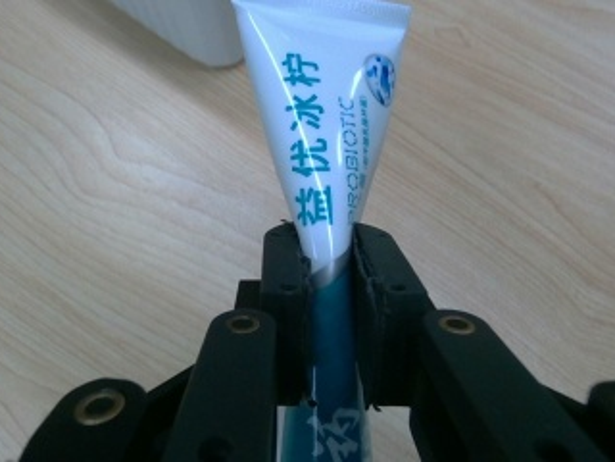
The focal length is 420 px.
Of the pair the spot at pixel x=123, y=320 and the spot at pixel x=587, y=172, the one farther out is the spot at pixel x=587, y=172.
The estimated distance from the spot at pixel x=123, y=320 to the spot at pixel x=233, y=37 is 0.147 m.
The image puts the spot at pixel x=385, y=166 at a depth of 0.219 m.
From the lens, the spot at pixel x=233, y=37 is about 0.205 m away.
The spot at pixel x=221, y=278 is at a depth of 0.200 m.
